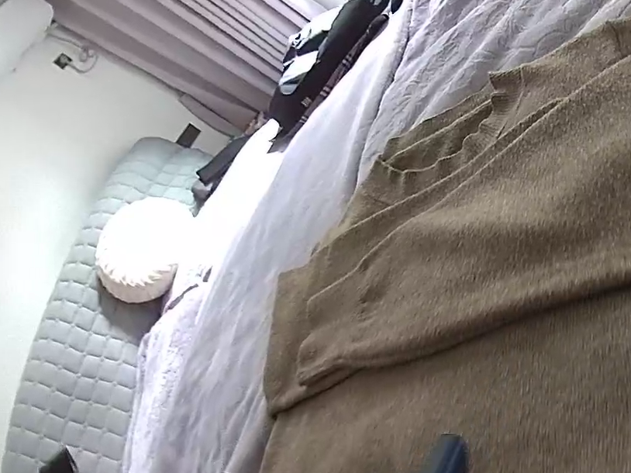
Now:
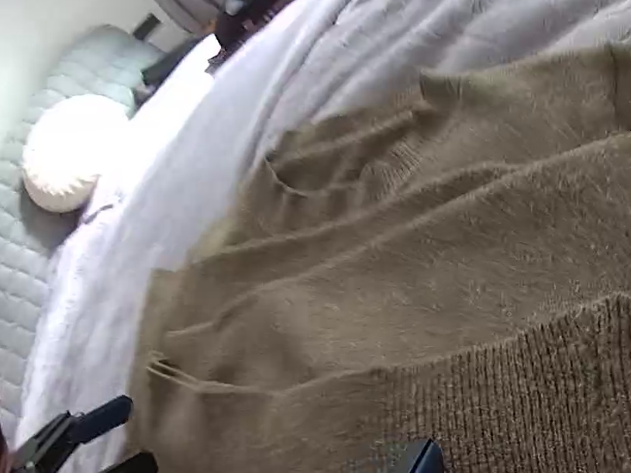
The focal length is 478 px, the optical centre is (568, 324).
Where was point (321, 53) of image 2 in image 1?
[394, 95]
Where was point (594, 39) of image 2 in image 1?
[599, 23]
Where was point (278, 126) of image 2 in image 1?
[374, 149]
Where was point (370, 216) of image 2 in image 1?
[476, 160]
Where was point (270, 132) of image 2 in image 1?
[366, 157]
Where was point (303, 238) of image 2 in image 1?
[425, 192]
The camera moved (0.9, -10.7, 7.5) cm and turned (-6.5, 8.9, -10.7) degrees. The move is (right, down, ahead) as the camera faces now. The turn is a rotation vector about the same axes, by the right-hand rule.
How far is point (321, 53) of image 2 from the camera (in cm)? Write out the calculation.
Match in image 1: (394, 95)
Lens distortion: too large to triangulate
Estimated depth ≈ 32.3 cm
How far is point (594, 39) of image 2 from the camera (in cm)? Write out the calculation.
Match in image 1: (599, 23)
Lens distortion: too large to triangulate
Estimated depth ≈ 18.5 cm
